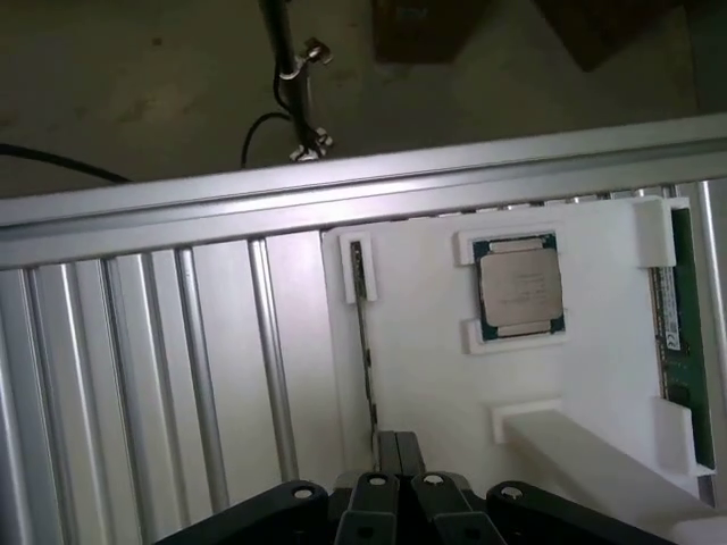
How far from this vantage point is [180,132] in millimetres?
1072

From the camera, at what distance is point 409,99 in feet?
3.69

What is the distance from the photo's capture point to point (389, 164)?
0.819 feet

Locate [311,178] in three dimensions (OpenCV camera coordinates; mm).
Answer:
(-28, -55, 247)

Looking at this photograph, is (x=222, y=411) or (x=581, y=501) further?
(x=222, y=411)

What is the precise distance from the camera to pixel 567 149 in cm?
25.6

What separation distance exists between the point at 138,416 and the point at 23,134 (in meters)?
1.14

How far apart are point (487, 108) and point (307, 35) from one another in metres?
0.49

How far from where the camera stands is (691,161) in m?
0.26

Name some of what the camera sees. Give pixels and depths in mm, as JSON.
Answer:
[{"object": "white holder", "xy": [432, 341], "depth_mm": 243}, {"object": "processor", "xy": [520, 287], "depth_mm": 233}, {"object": "ram", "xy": [676, 329], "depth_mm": 236}]

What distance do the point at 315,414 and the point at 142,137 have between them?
1047mm

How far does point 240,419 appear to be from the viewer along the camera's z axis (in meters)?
0.24

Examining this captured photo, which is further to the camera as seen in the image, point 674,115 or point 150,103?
point 674,115

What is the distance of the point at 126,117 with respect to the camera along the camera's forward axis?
1067mm

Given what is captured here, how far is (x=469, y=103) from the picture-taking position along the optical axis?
1134 millimetres

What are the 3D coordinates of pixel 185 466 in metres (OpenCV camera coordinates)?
(-0.096, 0.103, 0.241)

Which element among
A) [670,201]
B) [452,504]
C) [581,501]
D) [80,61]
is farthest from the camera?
[80,61]
